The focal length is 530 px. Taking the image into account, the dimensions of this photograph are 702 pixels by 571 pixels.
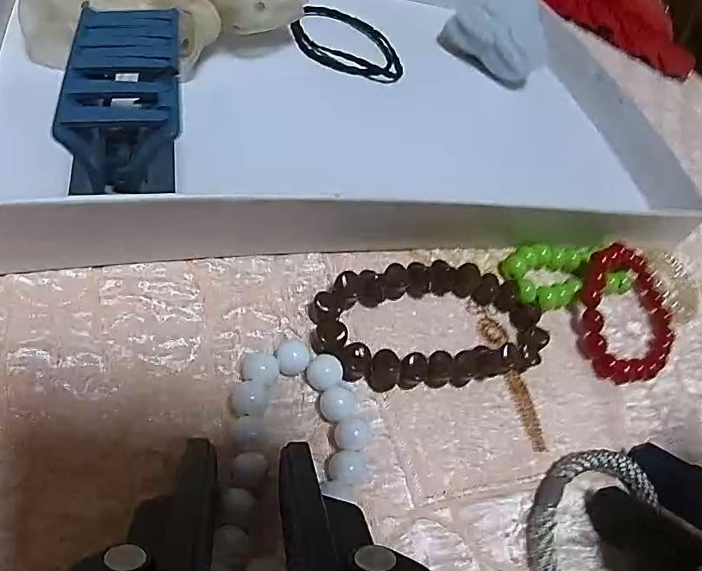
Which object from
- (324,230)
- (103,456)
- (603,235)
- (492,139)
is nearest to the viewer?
(103,456)

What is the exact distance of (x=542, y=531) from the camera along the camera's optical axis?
0.462 ft

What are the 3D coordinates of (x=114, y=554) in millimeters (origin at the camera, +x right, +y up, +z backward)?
(-33, -39, -65)

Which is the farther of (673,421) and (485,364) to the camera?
(673,421)

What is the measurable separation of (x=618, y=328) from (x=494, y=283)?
7.0 cm

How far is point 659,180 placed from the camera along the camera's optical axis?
268mm

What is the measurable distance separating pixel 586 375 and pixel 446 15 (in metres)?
0.25

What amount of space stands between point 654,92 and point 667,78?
106mm

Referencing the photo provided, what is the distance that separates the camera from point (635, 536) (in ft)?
0.44

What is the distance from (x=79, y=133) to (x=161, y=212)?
1.15 inches

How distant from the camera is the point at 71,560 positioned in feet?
0.31

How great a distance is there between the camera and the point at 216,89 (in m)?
0.20

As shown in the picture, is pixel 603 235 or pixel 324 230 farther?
pixel 603 235

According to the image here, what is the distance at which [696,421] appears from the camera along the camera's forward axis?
19.5 centimetres

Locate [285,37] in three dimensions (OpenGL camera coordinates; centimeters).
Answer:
(-2.6, 11.7, -23.1)

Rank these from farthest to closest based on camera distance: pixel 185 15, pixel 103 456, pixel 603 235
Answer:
pixel 603 235
pixel 185 15
pixel 103 456

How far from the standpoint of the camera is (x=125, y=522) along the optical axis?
0.343ft

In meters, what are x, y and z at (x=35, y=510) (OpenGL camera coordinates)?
(-0.070, -0.051, -0.098)

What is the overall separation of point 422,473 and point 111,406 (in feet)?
0.28

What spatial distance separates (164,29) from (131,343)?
9.0 centimetres

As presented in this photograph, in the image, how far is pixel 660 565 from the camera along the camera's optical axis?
123 millimetres

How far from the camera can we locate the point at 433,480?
138 mm
